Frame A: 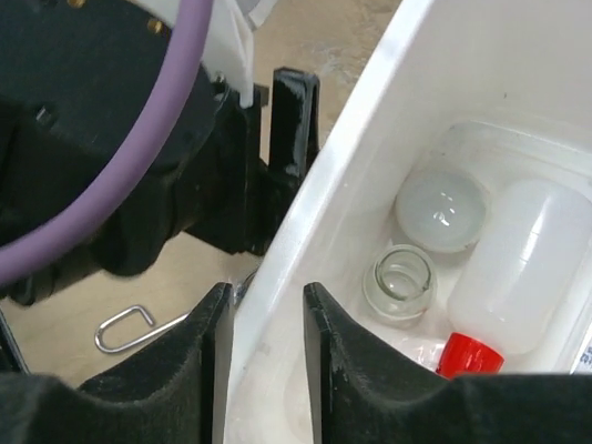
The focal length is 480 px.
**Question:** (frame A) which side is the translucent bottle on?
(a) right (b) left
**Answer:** (a) right

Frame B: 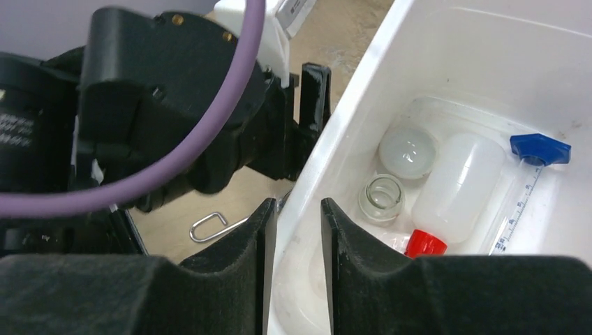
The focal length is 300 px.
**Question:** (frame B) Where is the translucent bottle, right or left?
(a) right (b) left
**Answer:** (a) right

